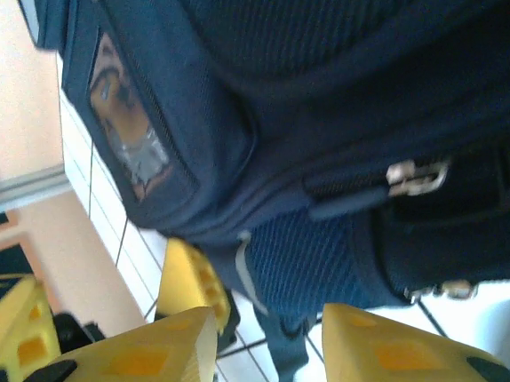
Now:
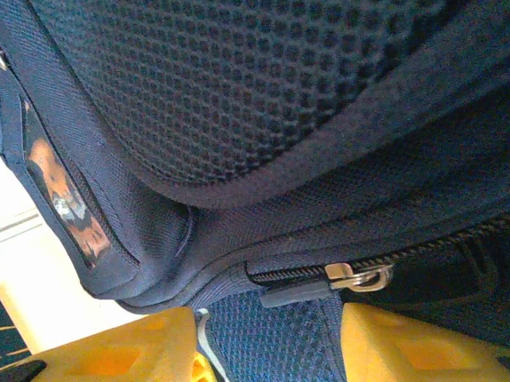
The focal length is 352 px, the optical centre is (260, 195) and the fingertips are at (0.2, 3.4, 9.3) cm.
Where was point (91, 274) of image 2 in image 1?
[138, 206]
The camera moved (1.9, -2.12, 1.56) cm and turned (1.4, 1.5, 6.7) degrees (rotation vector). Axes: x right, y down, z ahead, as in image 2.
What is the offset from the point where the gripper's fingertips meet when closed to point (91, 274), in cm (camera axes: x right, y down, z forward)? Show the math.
In image 1: (138, 206)
Lens distortion: small
Without the rotation = (138, 206) rotated by (-1.4, -1.5, -6.7) degrees = (130, 230)
Parallax in y = 230 - 274 = -44 px
Pixels from centre = 230 - 195 = 35 px
Depth = (focal length * move down - pixels from centre * move ahead) / parallax = (352 * (-2.12) - 35 * 1.56) / (-44) = (-746.24 - 54.6) / (-44) = -800.84 / (-44) = 18.2 cm
Right of the camera ~ -8.9 cm
Down from the camera ~ 4.1 cm
From the fingertips = (right, down, depth) - fingertips = (-8.9, 4.1, 18.2) - (0.2, 3.4, 9.3) = (-9.1, 0.7, 8.9) cm
Between the fingers? no
